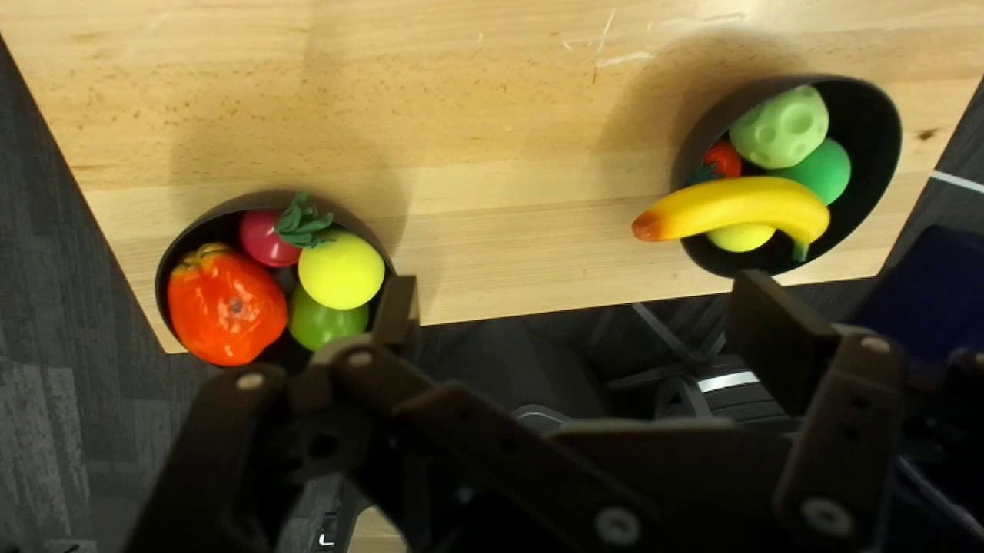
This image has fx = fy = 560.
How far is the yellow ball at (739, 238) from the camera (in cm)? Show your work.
True span: about 4.9 cm
Endpoints: (707, 238), (769, 238)
Span in the image = 769 - 707 = 62 px
Depth = focal length * true span / span in the image = 560 * 4.9 / 62 = 44.3 cm
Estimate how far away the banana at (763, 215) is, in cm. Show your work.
True span: about 13.5 cm
Endpoints: (657, 201), (828, 224)
Span in the image = sqrt((828 - 657)^2 + (224 - 201)^2) = 173 px
Depth = focal length * true span / span in the image = 560 * 13.5 / 173 = 43.7 cm
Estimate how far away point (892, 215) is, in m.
0.507
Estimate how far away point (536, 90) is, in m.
0.401
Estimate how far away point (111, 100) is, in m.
0.379
